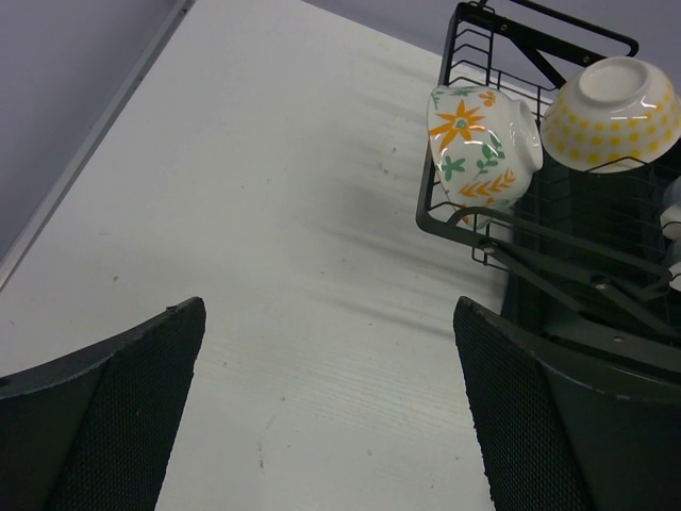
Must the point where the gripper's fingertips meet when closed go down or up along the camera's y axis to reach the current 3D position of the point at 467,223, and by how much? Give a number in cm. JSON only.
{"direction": "up", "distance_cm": 5.2}

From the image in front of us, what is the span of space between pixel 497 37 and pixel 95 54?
0.460m

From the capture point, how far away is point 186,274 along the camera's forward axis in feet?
1.327

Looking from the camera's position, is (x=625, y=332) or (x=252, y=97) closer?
(x=625, y=332)

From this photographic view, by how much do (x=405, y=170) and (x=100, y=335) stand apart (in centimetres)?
37.2

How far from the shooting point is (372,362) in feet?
1.348

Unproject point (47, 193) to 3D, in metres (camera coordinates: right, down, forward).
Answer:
(-0.304, -0.067, 0.416)

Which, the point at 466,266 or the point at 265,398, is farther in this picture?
the point at 466,266

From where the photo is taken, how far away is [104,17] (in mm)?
461

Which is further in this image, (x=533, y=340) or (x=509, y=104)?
(x=509, y=104)

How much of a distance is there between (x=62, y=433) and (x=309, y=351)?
33.2cm

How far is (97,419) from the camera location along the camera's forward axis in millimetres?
85

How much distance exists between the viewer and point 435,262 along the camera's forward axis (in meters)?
0.472

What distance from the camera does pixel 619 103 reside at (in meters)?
0.352

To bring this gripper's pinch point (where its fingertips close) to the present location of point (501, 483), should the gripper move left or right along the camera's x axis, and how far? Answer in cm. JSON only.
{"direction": "right", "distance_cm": 4.9}

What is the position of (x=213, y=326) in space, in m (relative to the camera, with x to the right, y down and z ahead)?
(-0.126, 0.064, 0.391)

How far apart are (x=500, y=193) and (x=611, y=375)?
237mm

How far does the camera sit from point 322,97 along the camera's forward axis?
0.529 meters

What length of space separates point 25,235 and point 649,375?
0.651 metres

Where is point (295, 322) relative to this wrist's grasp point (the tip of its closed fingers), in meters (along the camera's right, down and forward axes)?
(-0.043, 0.038, 0.261)

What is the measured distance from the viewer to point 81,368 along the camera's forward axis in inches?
3.36

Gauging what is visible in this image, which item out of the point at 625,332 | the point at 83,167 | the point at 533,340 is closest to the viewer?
the point at 533,340

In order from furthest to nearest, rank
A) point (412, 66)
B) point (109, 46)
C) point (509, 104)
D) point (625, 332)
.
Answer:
point (412, 66) > point (109, 46) > point (625, 332) > point (509, 104)

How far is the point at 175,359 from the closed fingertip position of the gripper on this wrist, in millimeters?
50

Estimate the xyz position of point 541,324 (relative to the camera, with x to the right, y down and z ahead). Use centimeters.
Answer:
(19.1, 6.4, 40.7)

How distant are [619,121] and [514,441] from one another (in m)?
0.360

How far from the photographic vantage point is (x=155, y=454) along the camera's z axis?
0.366 feet
